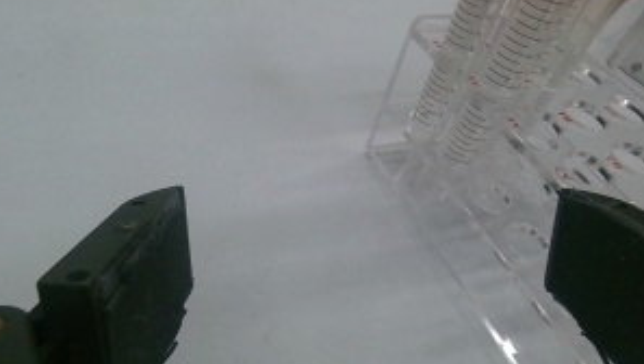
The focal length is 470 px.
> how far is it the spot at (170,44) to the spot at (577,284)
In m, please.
0.253
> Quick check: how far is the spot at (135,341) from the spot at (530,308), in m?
0.169
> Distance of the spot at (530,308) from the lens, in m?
0.193
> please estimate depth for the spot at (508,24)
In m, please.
0.184
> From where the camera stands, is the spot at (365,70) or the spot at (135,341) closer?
spot at (135,341)
